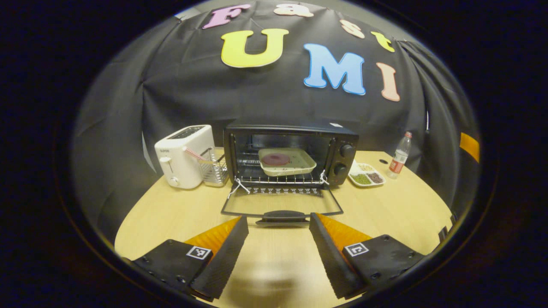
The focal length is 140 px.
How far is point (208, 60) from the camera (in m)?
0.448
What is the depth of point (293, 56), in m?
0.479
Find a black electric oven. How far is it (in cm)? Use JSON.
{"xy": [338, 141], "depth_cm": 31.5}
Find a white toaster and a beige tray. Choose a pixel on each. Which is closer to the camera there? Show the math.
White toaster: pixel (184, 156), depth ≈ 32.3 cm
Beige tray: pixel (299, 162), depth ≈ 40.1 cm
Depths: 32.3 < 40.1
Closer: white toaster
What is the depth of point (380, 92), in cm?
54.3
